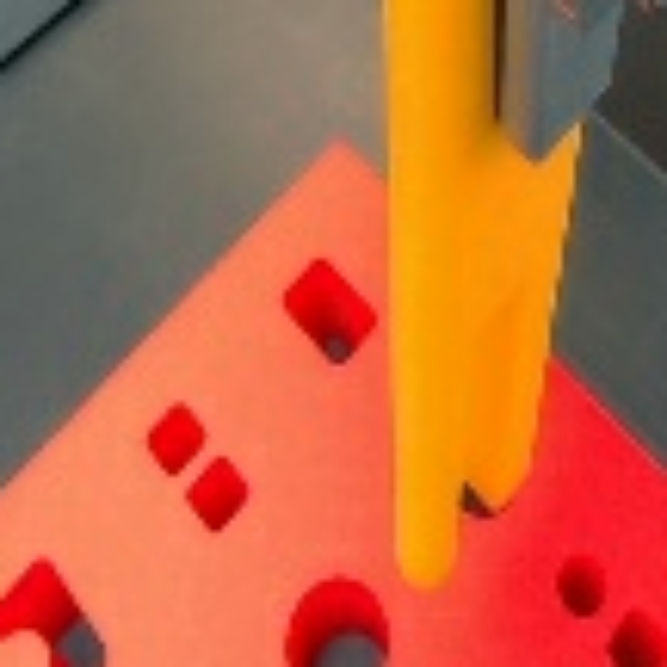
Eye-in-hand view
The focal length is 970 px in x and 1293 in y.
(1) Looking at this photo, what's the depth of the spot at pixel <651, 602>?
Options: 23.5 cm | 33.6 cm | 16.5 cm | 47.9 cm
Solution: 33.6 cm
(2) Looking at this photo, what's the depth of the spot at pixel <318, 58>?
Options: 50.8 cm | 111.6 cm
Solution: 50.8 cm
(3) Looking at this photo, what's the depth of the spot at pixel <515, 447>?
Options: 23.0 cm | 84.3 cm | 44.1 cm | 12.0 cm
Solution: 23.0 cm
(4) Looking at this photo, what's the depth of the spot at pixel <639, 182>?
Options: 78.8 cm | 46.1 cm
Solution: 46.1 cm
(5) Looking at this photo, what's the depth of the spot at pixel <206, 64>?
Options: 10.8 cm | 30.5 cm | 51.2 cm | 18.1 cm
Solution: 51.2 cm
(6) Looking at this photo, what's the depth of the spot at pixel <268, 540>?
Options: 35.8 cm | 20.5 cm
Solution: 35.8 cm
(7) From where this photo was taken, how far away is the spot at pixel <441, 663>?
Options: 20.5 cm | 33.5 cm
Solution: 33.5 cm
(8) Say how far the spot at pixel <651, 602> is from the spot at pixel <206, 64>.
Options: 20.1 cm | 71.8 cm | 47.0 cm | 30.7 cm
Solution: 30.7 cm
